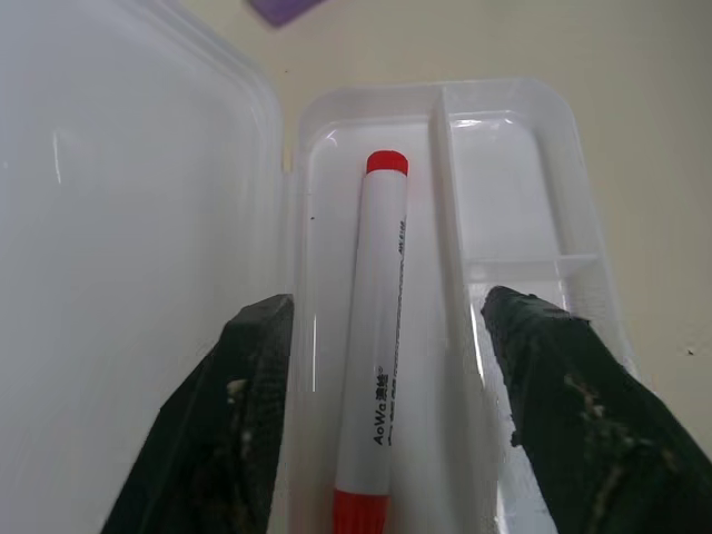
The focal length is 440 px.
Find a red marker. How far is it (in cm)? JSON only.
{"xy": [377, 335], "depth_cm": 12.9}
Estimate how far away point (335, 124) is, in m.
0.16
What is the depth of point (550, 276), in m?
0.14
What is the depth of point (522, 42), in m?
0.17
